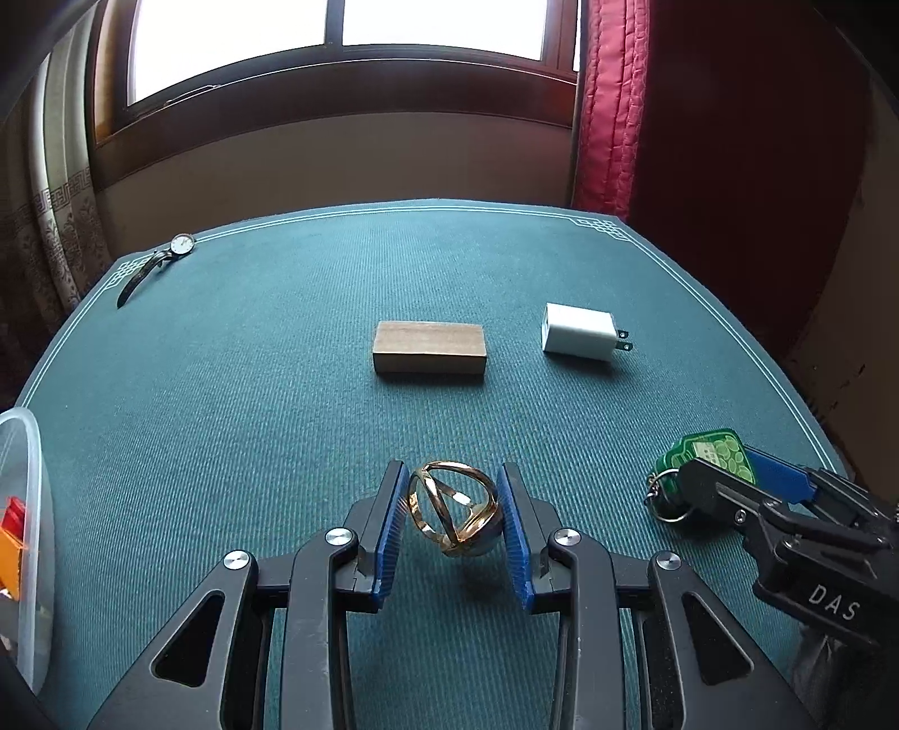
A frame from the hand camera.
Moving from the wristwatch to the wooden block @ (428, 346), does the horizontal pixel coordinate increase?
yes
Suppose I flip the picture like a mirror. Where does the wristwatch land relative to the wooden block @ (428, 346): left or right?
right
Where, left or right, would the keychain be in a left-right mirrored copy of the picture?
left
